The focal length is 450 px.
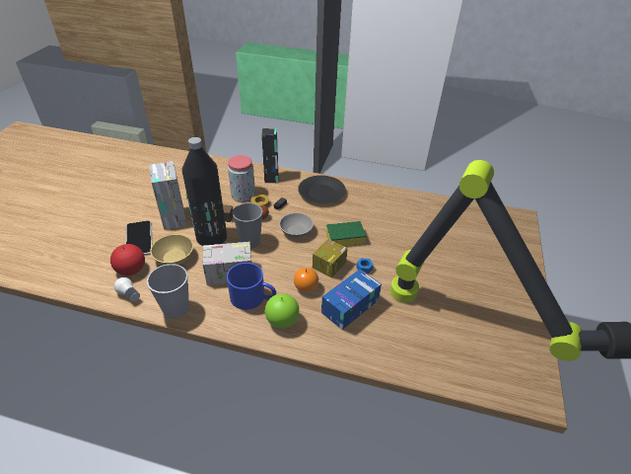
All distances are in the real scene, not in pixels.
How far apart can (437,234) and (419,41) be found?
1.591 m

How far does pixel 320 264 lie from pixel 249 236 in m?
0.210

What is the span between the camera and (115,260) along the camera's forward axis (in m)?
1.132

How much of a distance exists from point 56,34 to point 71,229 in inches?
62.63

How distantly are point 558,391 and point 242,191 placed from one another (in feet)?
3.216

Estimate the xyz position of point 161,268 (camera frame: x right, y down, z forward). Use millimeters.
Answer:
(-362, 73, 1061)

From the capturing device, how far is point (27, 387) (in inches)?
62.66

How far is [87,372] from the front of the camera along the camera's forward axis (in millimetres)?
1641

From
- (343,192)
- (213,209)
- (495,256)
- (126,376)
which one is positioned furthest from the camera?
(126,376)

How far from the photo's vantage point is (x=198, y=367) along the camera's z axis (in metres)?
1.669

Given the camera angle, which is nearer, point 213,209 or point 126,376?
point 213,209

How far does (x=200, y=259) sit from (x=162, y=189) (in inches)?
8.50

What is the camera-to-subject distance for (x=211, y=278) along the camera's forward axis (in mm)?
1149

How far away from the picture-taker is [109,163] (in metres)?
1.569

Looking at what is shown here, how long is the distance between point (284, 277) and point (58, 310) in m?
1.192

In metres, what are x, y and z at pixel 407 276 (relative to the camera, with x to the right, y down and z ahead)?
(0.220, 0.095, 1.079)

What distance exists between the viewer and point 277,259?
4.070 ft

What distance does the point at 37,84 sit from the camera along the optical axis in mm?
2463

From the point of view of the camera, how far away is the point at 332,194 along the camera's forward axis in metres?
1.463

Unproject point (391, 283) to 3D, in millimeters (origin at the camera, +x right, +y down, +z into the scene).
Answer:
(193, 118, 1141)

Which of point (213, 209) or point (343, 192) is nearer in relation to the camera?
point (213, 209)

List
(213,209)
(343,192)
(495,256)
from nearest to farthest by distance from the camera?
(213,209), (495,256), (343,192)
